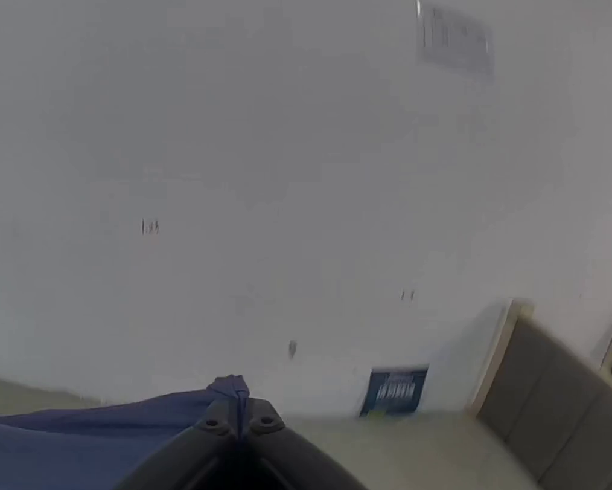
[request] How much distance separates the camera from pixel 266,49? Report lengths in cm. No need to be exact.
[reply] 64 cm
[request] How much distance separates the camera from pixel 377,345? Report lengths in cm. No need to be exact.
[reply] 86 cm
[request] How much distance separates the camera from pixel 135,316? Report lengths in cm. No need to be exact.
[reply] 72 cm
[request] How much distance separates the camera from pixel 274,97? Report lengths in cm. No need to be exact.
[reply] 66 cm
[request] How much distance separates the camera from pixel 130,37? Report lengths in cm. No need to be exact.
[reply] 57 cm
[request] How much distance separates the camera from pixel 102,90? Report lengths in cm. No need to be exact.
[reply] 58 cm
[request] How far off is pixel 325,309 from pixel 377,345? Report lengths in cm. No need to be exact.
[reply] 19 cm
